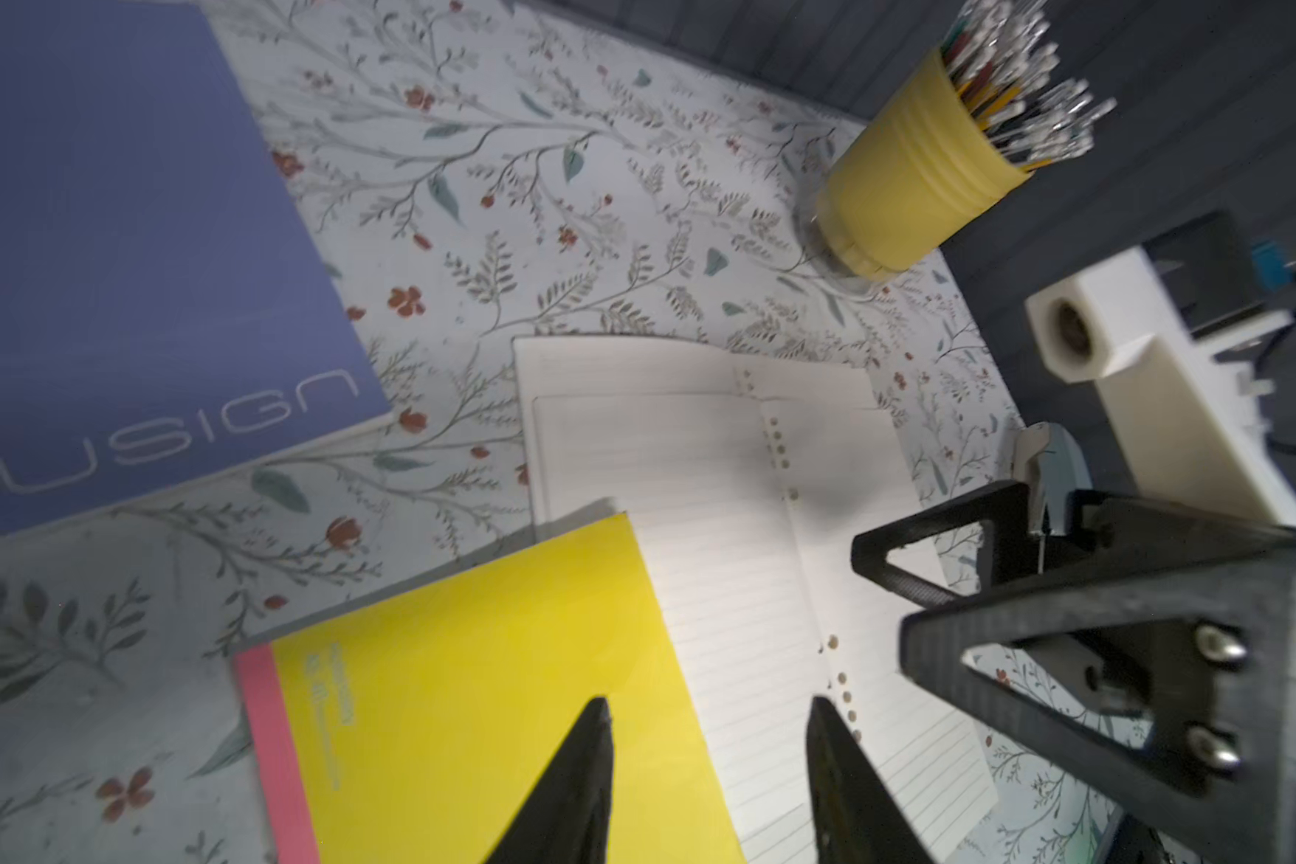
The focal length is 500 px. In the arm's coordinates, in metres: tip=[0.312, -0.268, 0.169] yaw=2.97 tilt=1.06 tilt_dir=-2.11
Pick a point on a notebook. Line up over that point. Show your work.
Notebook: at (415, 705)
Where the gripper would land: (516, 722)
Offset right in the picture ≈ -0.039 m
Offset up in the picture ≈ 0.006 m
Picture right, in the arm's axes = (cos(yaw), sin(yaw)) = (cos(2.97), sin(2.97)) = (-0.985, 0.171)
Picture up, in the arm's axes = (-sin(yaw), cos(yaw)) = (-0.171, -0.985)
Move = offset right × picture right + offset up × picture up = -0.039 × (-0.985, 0.171) + 0.006 × (-0.171, -0.985) = (0.037, -0.013) m
Target = tip + move = (0.312, -0.268) + (0.037, -0.013) = (0.349, -0.281) m
Length of the move = √(0.037² + (-0.013)²) = 0.039 m
Lined up before the move (within 0.02 m)? 0.039 ≥ 0.02, so no
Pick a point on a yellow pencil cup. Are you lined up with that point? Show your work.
Yellow pencil cup: at (922, 173)
Where the gripper would land: (516, 722)
Offset right in the picture ≈ 0.205 m
Offset up in the picture ≈ 0.335 m
Picture right, in the arm's axes = (cos(yaw), sin(yaw)) = (cos(2.97), sin(2.97)) = (-0.985, 0.171)
Picture up, in the arm's axes = (-sin(yaw), cos(yaw)) = (-0.171, -0.985)
Move = offset right × picture right + offset up × picture up = 0.205 × (-0.985, 0.171) + 0.335 × (-0.171, -0.985) = (-0.259, -0.295) m
Target = tip + move = (0.312, -0.268) + (-0.259, -0.295) = (0.053, -0.563) m
Length of the move = √((-0.259)² + (-0.295)²) = 0.393 m
Lined up (within 0.02 m)? 0.393 ≥ 0.02, so no
